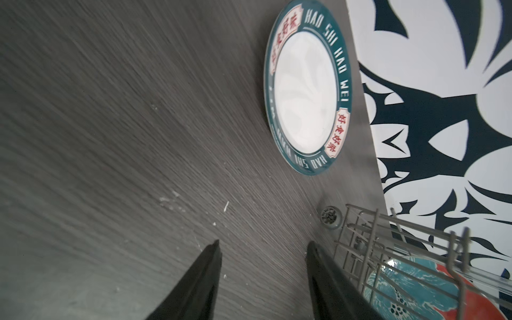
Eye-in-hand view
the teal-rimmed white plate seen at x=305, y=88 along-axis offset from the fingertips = 7.3 in.
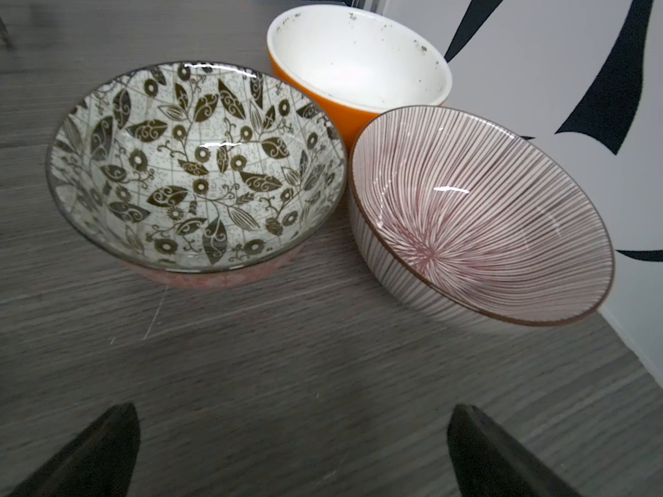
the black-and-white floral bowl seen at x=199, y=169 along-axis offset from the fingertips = 4.6 in.
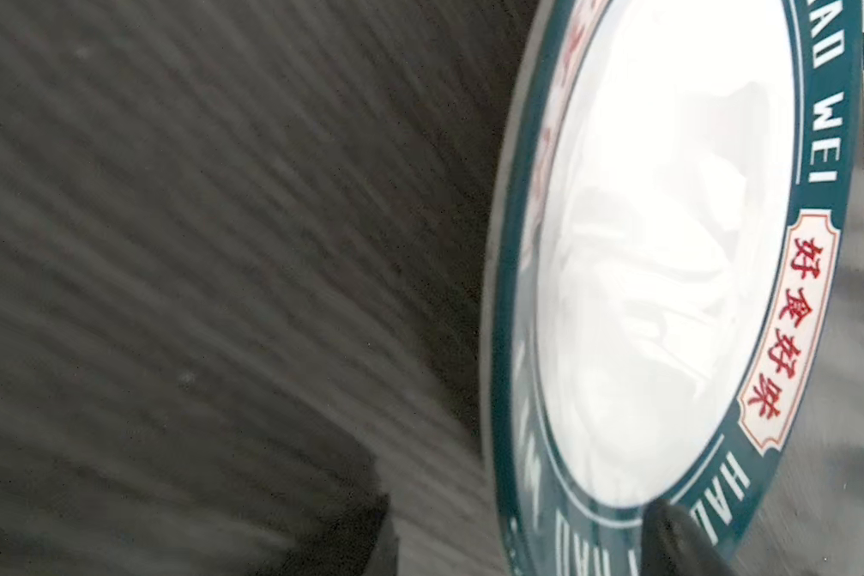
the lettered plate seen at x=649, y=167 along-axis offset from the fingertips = 2.6 in.
